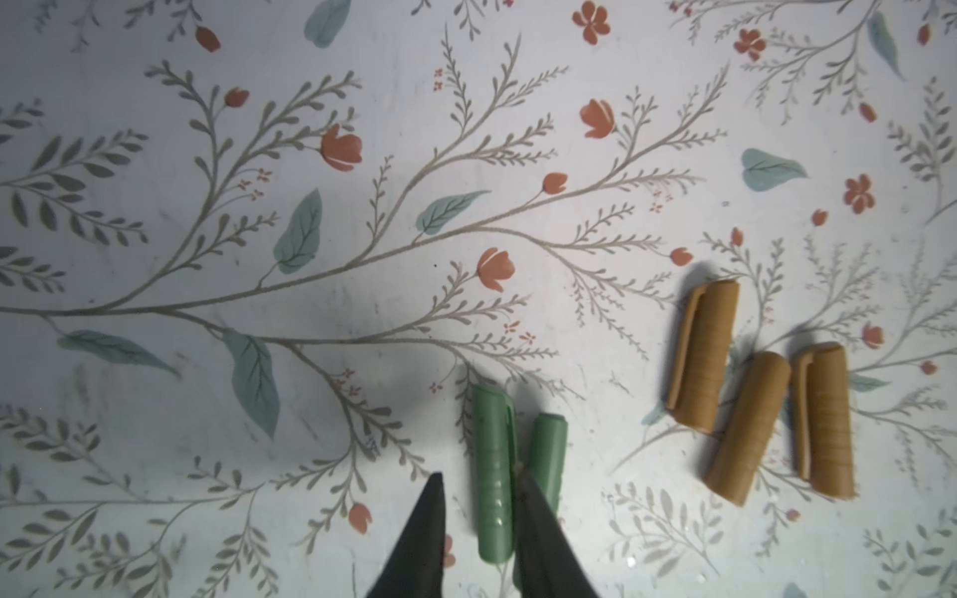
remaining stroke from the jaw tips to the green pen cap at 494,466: 19 millimetres
